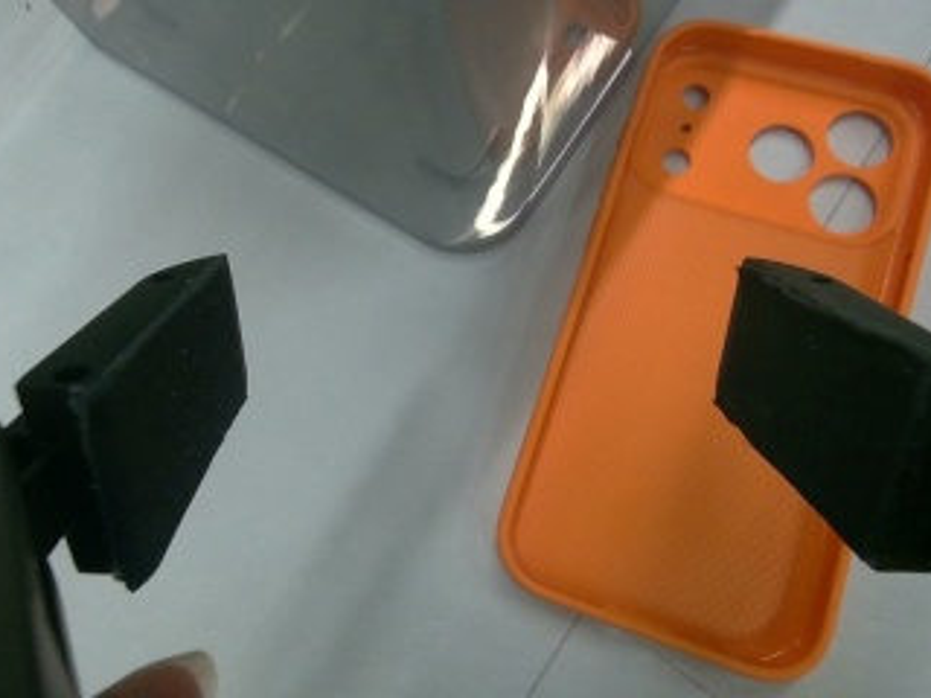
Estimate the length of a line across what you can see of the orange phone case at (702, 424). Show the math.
Real span ≈ 15.5 cm
Opposite edges: (652, 634), (796, 40)
Apparent span = √((796 − 652)² + (634 − 40)²) = 611 px
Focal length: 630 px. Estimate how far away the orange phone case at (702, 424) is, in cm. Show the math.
Distance from the camera = focal length × real span ÷ apparent span = 630 × 15.5 ÷ 611 = 16.0 cm
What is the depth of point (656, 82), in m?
0.173
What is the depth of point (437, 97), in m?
0.181
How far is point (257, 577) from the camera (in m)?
0.158
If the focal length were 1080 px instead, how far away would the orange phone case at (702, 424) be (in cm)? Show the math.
Distance from the camera = focal length × real span ÷ apparent span = 1080 × 15.5 ÷ 611 = 27.4 cm
